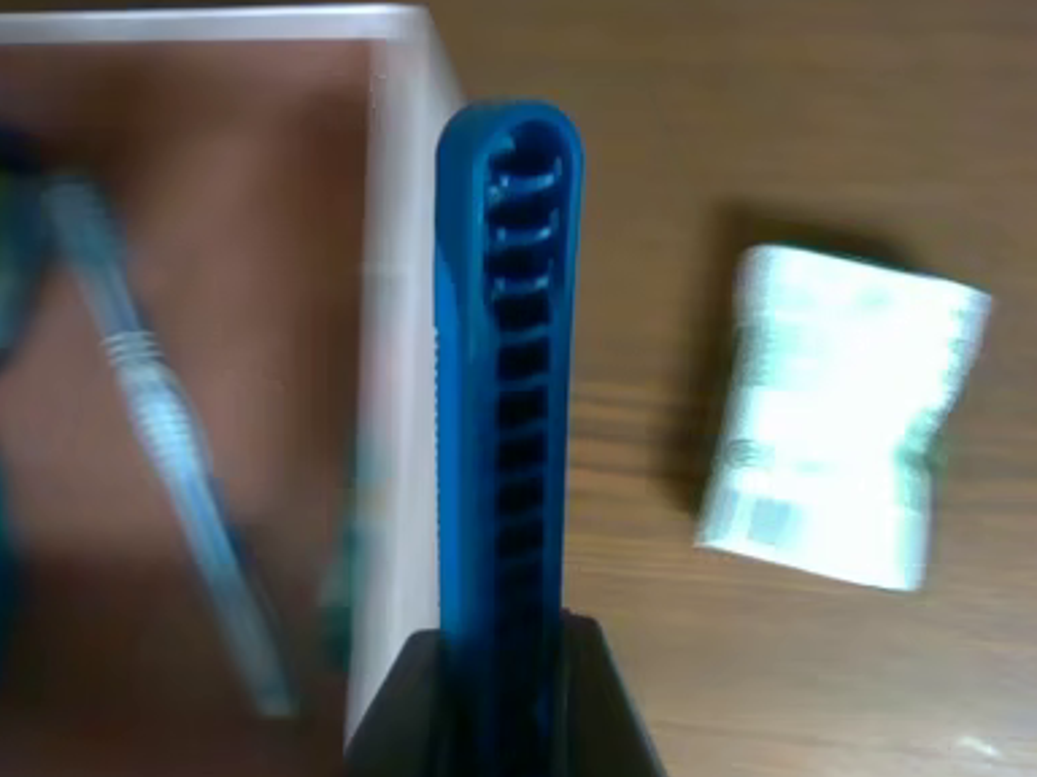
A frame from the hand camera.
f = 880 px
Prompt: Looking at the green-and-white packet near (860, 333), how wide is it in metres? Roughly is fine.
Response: About 0.05 metres across.

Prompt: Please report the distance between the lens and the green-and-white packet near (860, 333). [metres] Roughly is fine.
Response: About 0.23 metres.

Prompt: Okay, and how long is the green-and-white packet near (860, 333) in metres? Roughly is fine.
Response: I'd put the green-and-white packet near (860, 333) at 0.08 metres.

